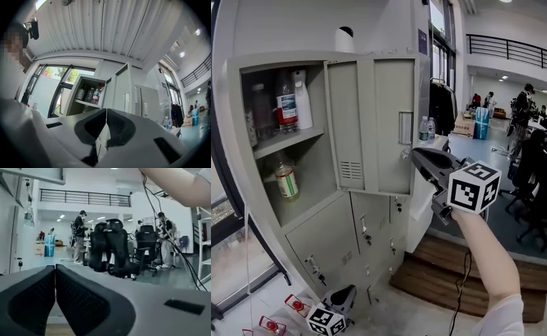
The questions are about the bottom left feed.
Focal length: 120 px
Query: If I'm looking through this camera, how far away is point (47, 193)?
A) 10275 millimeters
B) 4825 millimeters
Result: B)
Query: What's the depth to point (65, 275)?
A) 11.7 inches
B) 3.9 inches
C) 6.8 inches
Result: B)
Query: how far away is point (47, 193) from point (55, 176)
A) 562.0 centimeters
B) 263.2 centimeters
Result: A)
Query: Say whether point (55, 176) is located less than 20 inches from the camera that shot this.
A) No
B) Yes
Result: B)
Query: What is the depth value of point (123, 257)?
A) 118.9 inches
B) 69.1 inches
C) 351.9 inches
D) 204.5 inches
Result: B)
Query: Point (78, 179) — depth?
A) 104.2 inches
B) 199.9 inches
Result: B)
